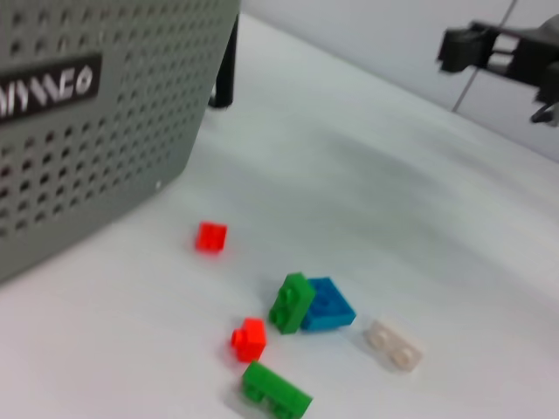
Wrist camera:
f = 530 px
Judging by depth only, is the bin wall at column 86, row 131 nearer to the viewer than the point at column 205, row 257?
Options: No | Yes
Yes
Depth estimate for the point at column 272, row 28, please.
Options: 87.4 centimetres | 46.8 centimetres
87.4 centimetres
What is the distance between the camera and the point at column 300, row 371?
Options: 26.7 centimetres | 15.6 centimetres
26.7 centimetres
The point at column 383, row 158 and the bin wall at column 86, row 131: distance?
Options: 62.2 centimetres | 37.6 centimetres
37.6 centimetres
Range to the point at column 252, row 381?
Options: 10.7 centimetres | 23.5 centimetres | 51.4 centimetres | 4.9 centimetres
23.5 centimetres
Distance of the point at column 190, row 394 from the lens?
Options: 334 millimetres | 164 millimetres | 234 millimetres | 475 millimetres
234 millimetres
